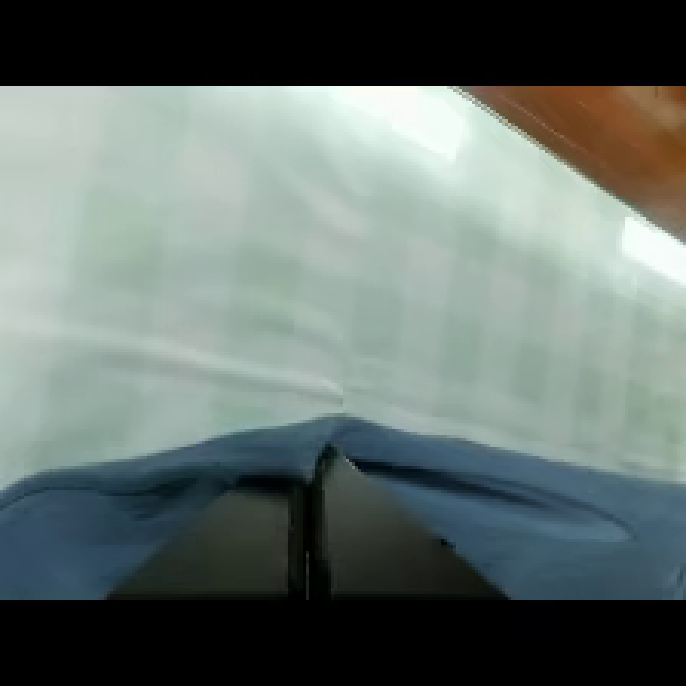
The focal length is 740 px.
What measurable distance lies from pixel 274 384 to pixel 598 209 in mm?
326

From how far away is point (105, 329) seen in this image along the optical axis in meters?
0.31

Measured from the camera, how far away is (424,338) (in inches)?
17.28

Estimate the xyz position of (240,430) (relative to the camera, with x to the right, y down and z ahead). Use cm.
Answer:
(-3.8, 3.6, 35.7)

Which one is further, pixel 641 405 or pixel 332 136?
pixel 641 405

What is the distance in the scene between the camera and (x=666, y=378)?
628 millimetres

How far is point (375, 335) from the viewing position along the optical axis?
413 mm

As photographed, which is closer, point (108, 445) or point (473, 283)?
point (108, 445)

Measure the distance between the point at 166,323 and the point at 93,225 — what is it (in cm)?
5.3

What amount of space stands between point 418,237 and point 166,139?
0.17 m

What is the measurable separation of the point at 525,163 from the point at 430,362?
0.539ft

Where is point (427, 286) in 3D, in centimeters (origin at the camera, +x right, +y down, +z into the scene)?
(6.4, -4.1, 44.0)

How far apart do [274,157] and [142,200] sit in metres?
0.08

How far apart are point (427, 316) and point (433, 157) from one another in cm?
9.6

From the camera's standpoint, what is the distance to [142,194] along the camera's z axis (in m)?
0.33

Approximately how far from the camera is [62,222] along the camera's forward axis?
0.30 m

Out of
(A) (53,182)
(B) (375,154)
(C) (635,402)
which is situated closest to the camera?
(A) (53,182)

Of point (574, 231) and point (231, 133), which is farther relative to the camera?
point (574, 231)

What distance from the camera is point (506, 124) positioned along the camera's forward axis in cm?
49.0

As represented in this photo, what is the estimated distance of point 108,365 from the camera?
315 millimetres

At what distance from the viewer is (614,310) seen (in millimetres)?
574

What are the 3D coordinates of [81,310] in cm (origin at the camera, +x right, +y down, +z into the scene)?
(-10.0, -1.9, 30.8)

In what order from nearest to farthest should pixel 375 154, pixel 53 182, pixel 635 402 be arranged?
pixel 53 182, pixel 375 154, pixel 635 402
